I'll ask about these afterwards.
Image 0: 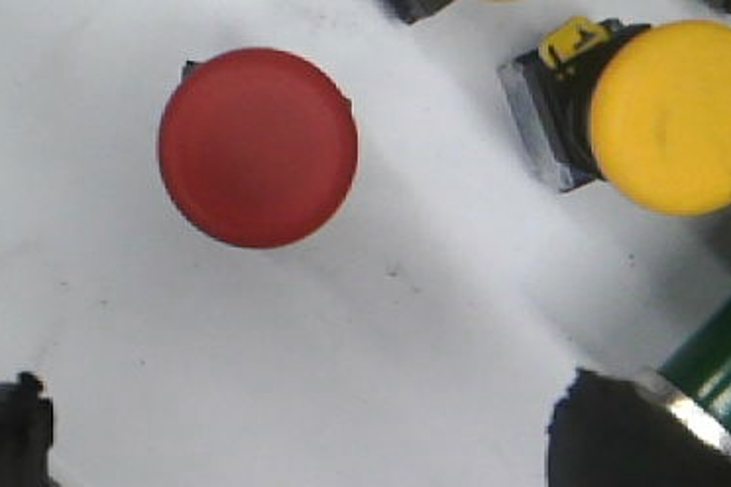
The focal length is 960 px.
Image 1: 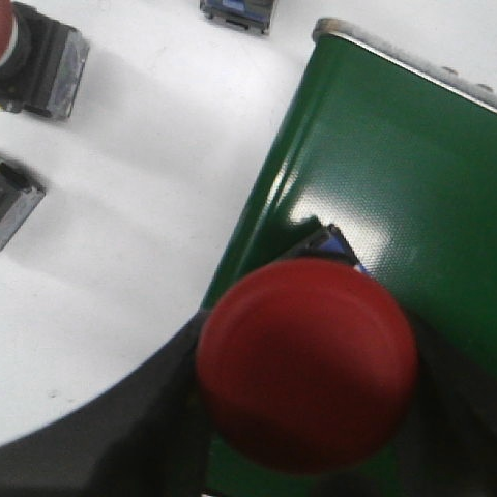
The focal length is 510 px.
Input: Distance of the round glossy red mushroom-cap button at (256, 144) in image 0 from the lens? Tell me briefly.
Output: The round glossy red mushroom-cap button at (256, 144) in image 0 sits about 183 millimeters away.
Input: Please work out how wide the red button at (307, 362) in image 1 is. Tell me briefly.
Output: Around 41 millimeters across.
